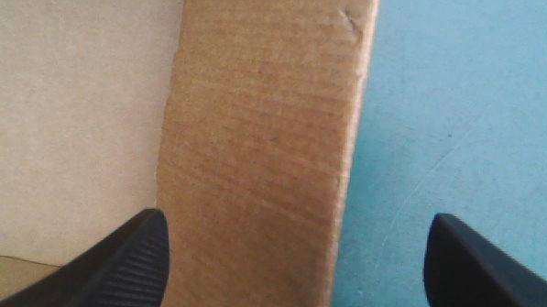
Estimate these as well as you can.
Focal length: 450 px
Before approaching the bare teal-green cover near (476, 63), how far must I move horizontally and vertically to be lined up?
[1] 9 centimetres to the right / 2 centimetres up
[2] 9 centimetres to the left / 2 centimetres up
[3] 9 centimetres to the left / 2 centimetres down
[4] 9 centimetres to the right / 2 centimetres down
1
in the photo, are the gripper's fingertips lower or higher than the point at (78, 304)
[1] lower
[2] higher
2
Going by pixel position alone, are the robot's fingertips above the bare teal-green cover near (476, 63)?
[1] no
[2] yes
1
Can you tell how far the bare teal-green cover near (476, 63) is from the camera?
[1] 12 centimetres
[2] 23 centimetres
2
